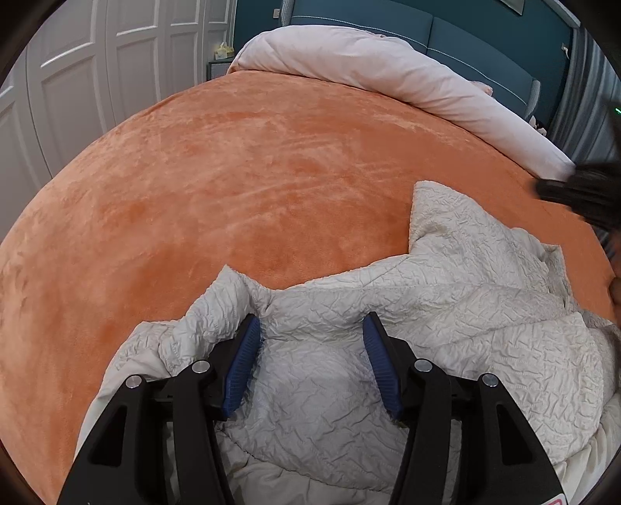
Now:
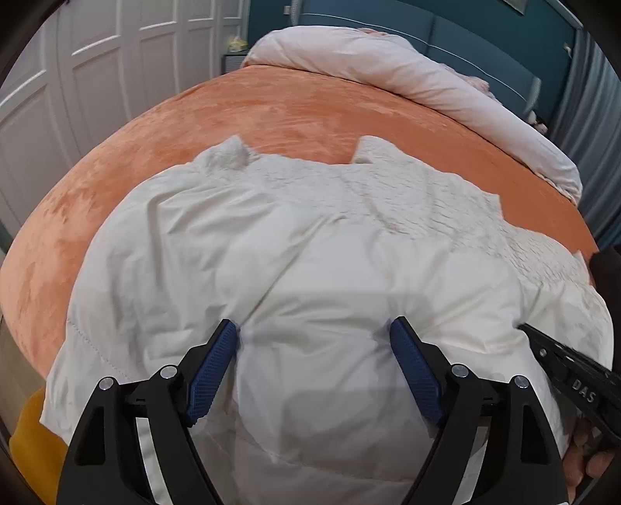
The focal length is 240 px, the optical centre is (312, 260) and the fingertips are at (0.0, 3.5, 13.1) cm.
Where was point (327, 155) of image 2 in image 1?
[364, 204]
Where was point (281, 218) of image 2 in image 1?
out of view
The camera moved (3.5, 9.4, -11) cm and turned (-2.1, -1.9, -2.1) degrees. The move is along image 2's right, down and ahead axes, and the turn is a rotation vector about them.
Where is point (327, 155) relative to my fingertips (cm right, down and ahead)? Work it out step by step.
In image 1: (364, 204)
Lens distortion: small
Without the rotation = (364, 204) rotated by (2.1, 1.9, 2.1) degrees = (375, 196)
Parallax in x = 375 − 327 = 48 px
Pixels from centre = 375 − 312 = 63 px
Depth = (focal length × move right − pixels from centre × move ahead) / parallax = (240 × 3.5 − 63 × (-11)) / 48 = (840 − (-693)) / 48 = 1533 / 48 = 31.9 cm
Right of the camera ≈ 2.1 cm
Down from the camera ≈ -14.9 cm
From the fingertips = (right, down, depth) − fingertips = (2.1, -14.9, 31.9) − (0.0, 3.5, 13.1) = (2.1, -18.4, 18.8) cm
Between the fingers? no
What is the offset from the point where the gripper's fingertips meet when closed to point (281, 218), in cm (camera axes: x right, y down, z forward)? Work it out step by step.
In image 1: out of view, so can't triangulate
Depth ≈ 13.7 cm
Right of the camera = (x − centre x) × depth / focal length = (281 − 312) × 13.7 / 240 = -1.8 cm
Down from the camera = (y − centre y) × depth / focal length = (218 − 260) × 13.7 / 240 = -2.4 cm
From the fingertips = (right, down, depth) − fingertips = (-1.8, -2.4, 13.7) − (0.0, 3.5, 13.1) = (-1.8, -5.9, 0.6) cm
Between the fingers? no
